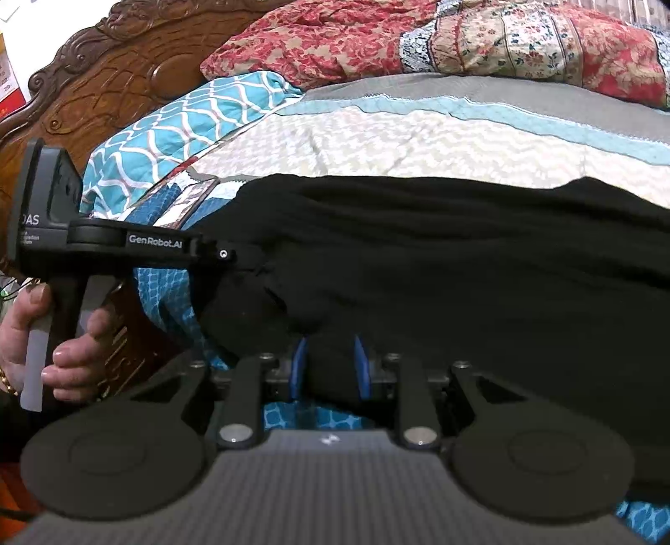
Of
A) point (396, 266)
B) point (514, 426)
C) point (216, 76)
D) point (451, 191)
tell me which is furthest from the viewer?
point (216, 76)

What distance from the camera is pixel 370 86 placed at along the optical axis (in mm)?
606

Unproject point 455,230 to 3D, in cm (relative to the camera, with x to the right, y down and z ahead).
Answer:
(9.5, -2.9, 22.1)

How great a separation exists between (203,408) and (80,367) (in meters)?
0.156

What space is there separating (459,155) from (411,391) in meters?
0.323

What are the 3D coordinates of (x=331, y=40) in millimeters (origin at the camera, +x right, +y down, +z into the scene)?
(7, -669, 736)

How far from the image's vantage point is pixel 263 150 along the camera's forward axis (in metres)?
0.504

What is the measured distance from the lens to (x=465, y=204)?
9.31 inches

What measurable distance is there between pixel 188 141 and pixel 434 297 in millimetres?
655

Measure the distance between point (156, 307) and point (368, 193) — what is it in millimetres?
258

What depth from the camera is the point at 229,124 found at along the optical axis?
67.3 centimetres

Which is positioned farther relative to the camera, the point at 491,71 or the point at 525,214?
the point at 491,71

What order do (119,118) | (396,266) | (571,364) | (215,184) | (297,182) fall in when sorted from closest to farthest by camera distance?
(571,364)
(396,266)
(297,182)
(215,184)
(119,118)

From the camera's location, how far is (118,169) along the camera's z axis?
1.752 ft

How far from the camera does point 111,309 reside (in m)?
0.177

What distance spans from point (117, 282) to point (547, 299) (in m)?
0.279

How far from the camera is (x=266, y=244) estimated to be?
254mm

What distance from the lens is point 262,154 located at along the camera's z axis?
47.7cm

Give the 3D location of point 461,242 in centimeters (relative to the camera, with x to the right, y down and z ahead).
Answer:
(9.6, -2.0, 21.1)

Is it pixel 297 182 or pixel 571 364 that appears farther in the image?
pixel 297 182

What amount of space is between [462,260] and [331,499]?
0.600 feet

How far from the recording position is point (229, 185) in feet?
1.377
